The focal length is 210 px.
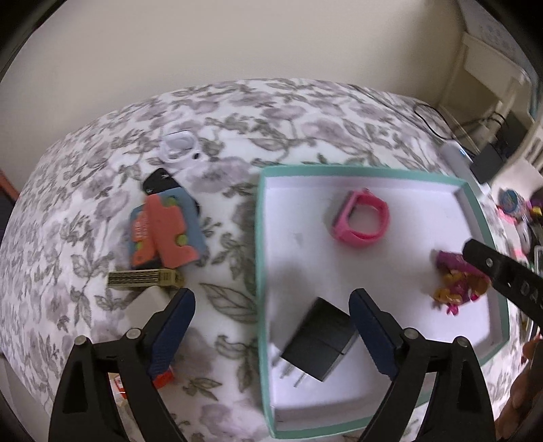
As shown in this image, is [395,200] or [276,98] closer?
[395,200]

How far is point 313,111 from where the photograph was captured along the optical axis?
0.951 ft

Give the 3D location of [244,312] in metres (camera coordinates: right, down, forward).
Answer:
(-0.022, 0.067, 0.166)

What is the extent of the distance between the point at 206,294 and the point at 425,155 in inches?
14.40

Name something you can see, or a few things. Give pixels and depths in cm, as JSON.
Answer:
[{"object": "floral cloth", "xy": [237, 112], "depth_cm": 29.3}, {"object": "gold harmonica", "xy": [146, 279], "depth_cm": 15.8}]

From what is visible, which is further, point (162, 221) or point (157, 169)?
point (157, 169)

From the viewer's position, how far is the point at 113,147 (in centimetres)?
28.4

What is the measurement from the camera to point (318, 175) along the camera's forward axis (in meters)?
0.204

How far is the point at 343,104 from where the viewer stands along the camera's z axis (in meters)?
0.305

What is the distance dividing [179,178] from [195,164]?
0.091 ft

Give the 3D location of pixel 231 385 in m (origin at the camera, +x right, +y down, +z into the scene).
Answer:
(-0.032, 0.125, 0.136)

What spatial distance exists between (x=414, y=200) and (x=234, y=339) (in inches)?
9.75

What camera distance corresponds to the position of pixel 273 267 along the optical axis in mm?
180

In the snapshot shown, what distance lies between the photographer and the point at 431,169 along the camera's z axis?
0.785 feet

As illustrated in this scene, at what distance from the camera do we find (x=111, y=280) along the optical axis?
0.156 meters

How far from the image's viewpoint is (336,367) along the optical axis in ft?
0.458

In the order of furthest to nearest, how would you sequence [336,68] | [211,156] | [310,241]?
[336,68] → [211,156] → [310,241]

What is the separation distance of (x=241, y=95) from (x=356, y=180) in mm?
270
